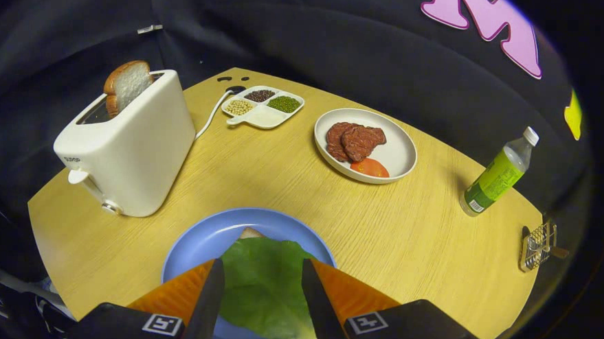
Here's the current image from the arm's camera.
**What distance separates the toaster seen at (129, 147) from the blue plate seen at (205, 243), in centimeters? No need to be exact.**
16 cm

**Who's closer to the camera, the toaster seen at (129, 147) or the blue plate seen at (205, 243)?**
the toaster

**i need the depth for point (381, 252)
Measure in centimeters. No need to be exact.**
28 cm

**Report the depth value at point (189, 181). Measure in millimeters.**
329 mm

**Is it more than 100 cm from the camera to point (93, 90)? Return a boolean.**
false

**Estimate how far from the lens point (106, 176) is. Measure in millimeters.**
188 mm

